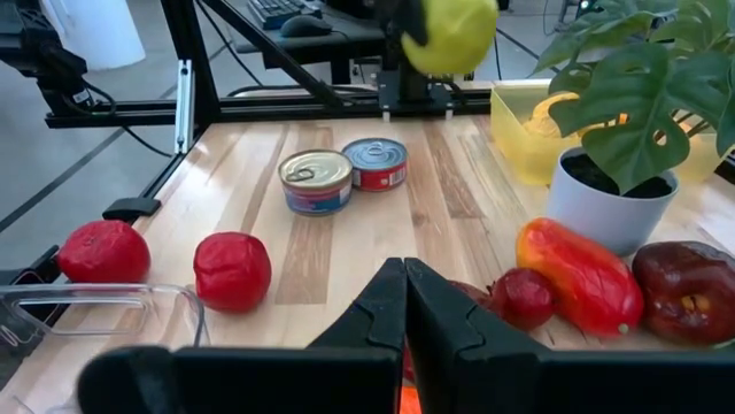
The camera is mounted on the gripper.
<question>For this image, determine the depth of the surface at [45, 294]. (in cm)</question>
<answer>29.6</answer>
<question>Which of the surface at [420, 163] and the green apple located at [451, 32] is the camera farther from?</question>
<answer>surface at [420, 163]</answer>
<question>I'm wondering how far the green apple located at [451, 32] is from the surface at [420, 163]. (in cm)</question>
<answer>25.2</answer>
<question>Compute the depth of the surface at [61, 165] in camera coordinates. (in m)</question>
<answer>2.330</answer>
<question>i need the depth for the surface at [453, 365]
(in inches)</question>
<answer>2.4</answer>
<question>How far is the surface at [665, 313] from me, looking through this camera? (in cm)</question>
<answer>27.0</answer>
